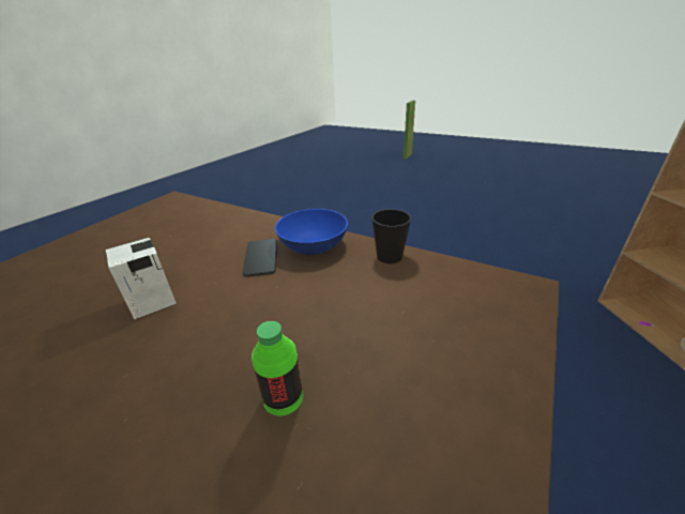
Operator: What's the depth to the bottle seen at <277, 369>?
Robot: About 42.2 cm
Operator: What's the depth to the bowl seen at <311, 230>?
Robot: About 89.4 cm
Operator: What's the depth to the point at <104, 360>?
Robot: About 56.7 cm
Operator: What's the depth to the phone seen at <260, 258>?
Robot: About 79.9 cm
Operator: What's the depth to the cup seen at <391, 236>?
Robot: About 72.4 cm
